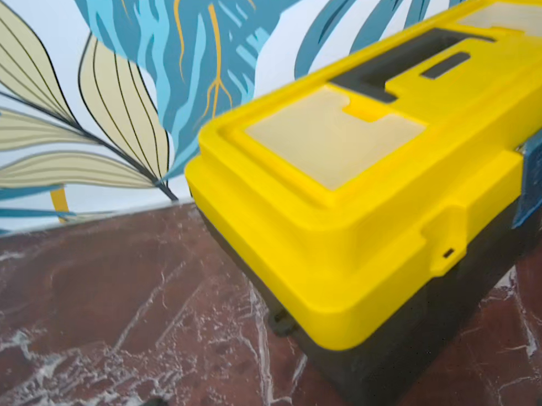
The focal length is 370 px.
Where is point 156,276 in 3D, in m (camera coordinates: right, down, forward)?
(-0.119, 0.074, 0.442)

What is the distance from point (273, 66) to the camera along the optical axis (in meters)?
0.46

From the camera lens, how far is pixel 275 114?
248mm

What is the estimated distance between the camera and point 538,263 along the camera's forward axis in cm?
30.1

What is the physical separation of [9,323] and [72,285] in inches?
2.43

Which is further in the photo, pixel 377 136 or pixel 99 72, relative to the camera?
pixel 99 72

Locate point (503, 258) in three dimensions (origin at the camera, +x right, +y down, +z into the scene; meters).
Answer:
(0.187, 0.042, 0.269)

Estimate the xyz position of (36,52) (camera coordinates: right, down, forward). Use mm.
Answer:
(-253, -157, 483)

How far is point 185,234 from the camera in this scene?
485 millimetres

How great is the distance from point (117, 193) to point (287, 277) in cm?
46.9

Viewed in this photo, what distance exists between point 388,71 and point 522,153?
11.5 centimetres

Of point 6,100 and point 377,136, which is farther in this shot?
point 6,100

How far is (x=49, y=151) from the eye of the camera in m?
0.56

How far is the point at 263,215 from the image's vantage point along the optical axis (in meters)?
0.19

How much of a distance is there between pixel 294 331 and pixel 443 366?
0.16m

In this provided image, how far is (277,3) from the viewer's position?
1.392 feet

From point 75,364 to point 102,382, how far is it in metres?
0.04

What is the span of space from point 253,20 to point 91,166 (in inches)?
11.41

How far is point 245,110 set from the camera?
260 mm

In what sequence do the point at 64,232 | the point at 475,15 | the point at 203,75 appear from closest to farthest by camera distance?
the point at 475,15 → the point at 203,75 → the point at 64,232

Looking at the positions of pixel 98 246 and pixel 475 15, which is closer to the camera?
pixel 475 15

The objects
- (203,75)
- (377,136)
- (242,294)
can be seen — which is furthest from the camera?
(203,75)

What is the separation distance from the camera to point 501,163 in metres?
0.18
